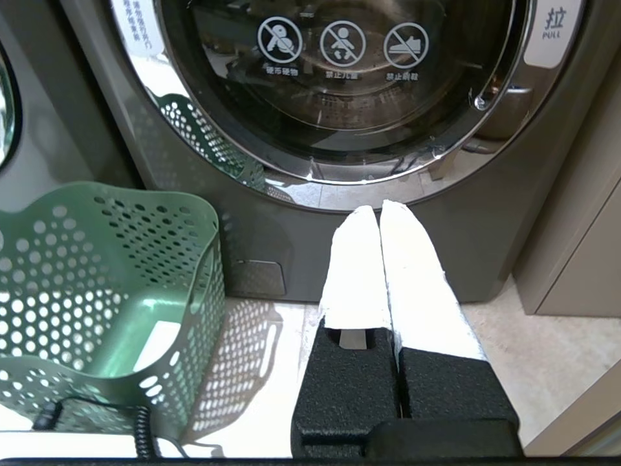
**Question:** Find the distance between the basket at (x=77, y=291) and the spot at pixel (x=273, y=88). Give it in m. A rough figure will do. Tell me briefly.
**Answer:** The distance of the basket at (x=77, y=291) from the spot at pixel (x=273, y=88) is about 0.52 m.

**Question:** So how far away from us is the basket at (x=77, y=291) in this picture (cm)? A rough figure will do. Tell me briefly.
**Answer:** The basket at (x=77, y=291) sits 78 cm from the camera.

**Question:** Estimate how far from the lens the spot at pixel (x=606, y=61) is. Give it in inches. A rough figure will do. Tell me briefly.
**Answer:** Relative to the camera, the spot at pixel (x=606, y=61) sits at a depth of 19 in.

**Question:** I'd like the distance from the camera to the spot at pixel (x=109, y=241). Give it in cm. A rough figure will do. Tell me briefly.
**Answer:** Measured from the camera, the spot at pixel (x=109, y=241) is 81 cm away.

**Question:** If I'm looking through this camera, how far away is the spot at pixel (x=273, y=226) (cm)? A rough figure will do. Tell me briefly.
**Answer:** The z-distance from the camera to the spot at pixel (x=273, y=226) is 73 cm.

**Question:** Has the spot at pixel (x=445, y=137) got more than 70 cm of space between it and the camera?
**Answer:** Nope

